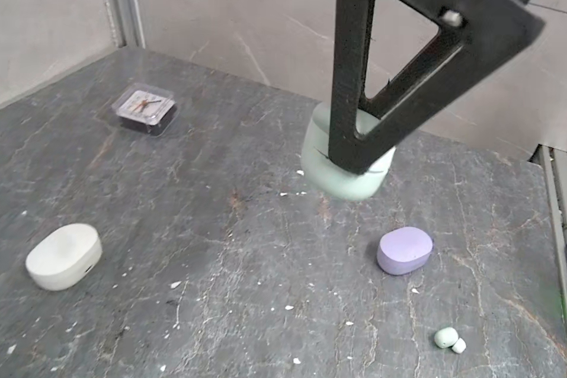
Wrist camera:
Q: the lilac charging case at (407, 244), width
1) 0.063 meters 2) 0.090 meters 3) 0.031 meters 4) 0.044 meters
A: 4
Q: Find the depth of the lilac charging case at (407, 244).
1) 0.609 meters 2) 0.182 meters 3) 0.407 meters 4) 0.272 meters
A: 3
